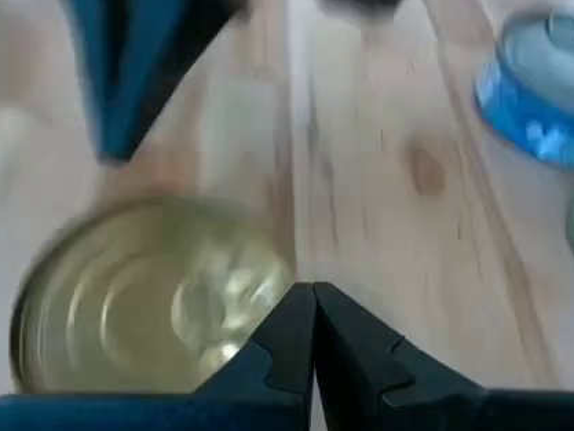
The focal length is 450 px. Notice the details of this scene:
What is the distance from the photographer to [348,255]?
0.613 ft

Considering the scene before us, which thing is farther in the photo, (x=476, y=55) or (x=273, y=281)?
(x=476, y=55)

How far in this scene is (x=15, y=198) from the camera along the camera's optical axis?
0.603 feet

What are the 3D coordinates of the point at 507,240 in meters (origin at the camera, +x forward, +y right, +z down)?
(0.200, 0.098, 0.011)

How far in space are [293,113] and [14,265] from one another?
14.4 cm

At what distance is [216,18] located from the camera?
168mm

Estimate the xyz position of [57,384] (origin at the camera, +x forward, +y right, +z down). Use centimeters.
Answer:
(13.5, -7.2, 5.3)

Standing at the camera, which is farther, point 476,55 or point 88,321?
point 476,55

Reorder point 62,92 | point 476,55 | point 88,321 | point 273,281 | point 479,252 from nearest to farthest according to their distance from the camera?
point 88,321 → point 273,281 → point 479,252 → point 62,92 → point 476,55

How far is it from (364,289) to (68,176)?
136mm

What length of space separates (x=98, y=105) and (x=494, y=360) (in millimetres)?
175

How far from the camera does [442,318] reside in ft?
0.575

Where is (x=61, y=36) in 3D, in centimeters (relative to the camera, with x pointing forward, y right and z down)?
(24.4, -12.5, -9.9)

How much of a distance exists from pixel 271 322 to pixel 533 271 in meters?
0.156

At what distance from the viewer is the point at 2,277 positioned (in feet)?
0.539

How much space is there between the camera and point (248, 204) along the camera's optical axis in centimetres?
19.5

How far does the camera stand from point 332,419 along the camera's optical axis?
8.3cm

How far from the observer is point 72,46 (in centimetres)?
24.0

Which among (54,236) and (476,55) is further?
(476,55)

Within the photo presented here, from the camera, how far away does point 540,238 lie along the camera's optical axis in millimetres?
202

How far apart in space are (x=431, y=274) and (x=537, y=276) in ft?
0.155

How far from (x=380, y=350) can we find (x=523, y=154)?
200 millimetres

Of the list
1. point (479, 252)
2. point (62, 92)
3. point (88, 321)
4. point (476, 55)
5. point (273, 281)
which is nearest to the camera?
point (88, 321)
